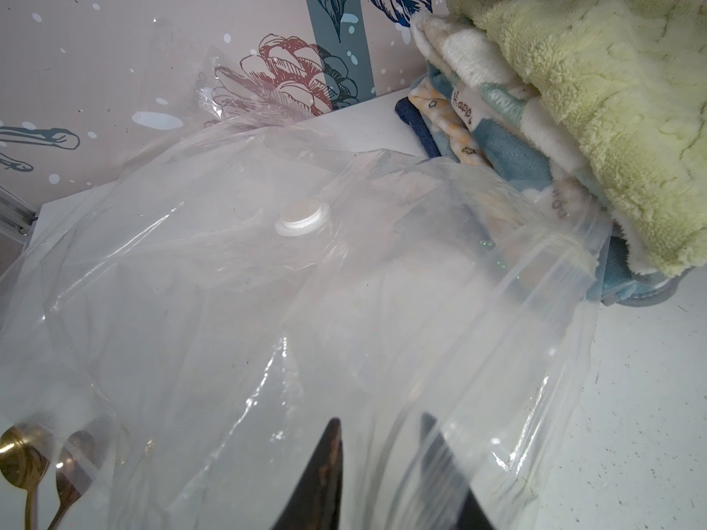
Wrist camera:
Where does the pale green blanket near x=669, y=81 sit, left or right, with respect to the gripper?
Going by the photo, right.
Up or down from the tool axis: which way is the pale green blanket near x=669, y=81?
Go up.
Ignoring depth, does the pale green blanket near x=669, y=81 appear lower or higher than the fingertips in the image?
The pale green blanket near x=669, y=81 is higher in the image.
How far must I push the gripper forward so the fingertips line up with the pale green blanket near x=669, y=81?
It's 20.6 centimeters.
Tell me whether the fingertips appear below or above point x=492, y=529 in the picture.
The fingertips appear above point x=492, y=529 in the picture.
